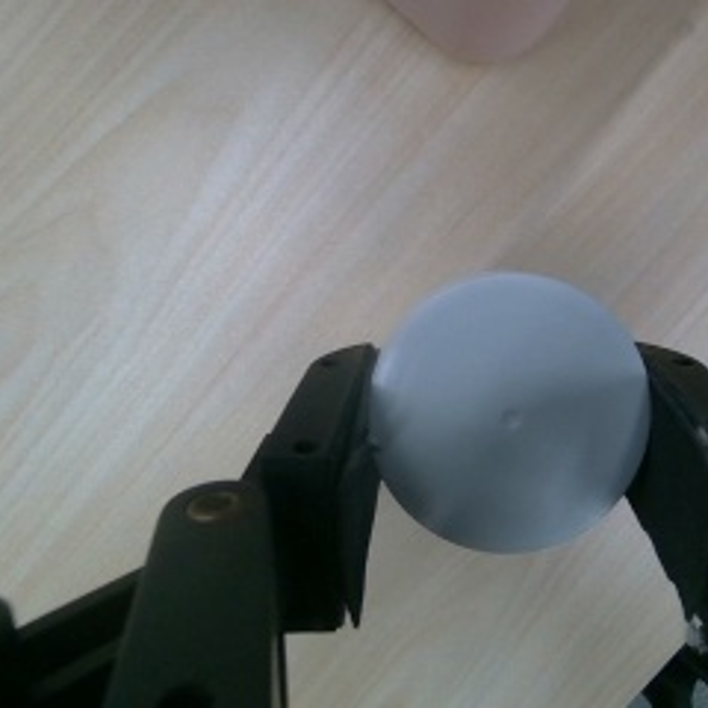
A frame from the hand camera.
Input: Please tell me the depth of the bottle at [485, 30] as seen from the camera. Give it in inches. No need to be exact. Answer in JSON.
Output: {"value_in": 8}
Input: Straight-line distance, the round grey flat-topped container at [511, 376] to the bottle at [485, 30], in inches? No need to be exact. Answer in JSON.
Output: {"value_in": 6}
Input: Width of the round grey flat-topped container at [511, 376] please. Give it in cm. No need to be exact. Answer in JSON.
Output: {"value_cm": 4}
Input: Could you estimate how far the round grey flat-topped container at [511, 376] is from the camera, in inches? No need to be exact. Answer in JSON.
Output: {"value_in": 4}
